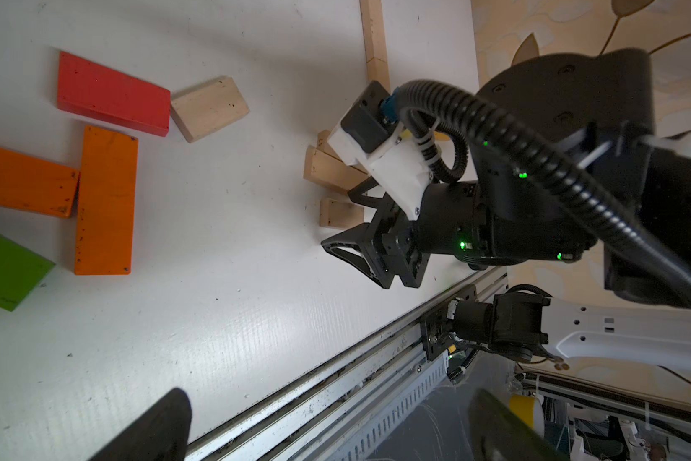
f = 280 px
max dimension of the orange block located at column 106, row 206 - 0.09 meters
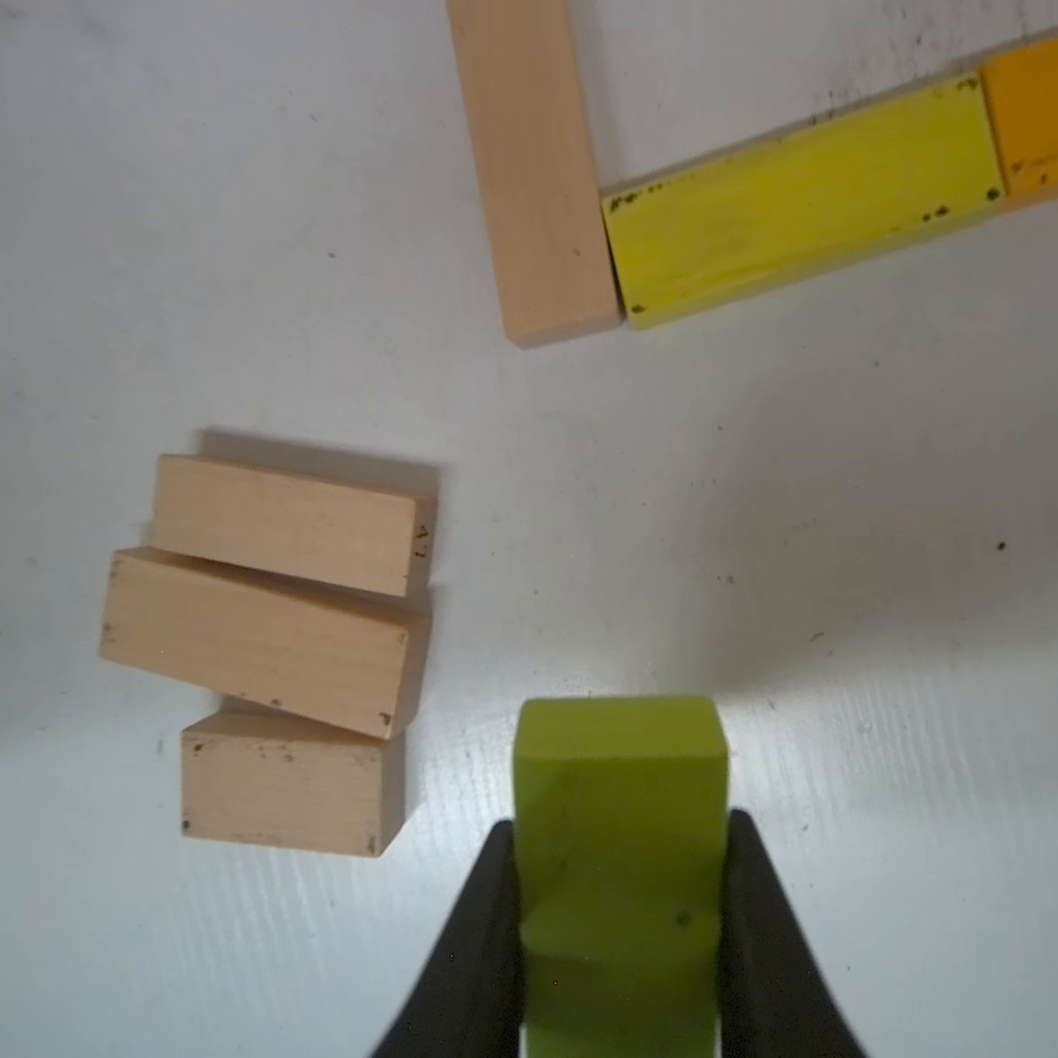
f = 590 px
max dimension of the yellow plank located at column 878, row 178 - 0.09 meters
